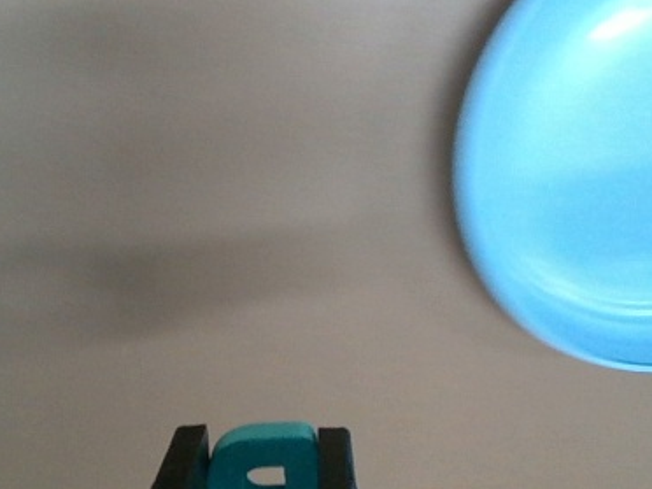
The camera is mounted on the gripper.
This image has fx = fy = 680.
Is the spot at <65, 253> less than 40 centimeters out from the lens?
Yes
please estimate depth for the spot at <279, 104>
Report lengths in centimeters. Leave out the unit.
27.1
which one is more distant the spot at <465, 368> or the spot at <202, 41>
spot at <465, 368>
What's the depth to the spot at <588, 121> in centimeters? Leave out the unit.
27.7
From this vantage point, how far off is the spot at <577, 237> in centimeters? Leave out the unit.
29.6
